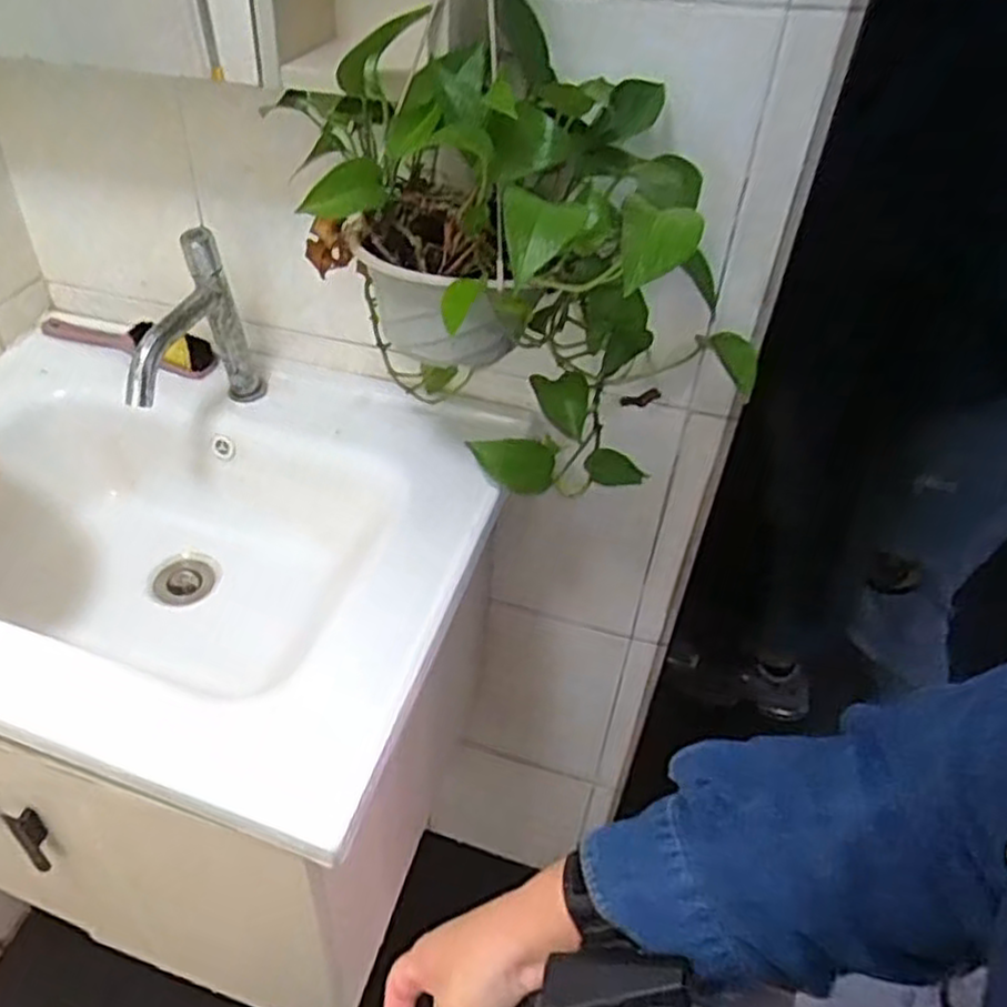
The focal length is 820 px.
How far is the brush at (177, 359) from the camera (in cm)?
94.6
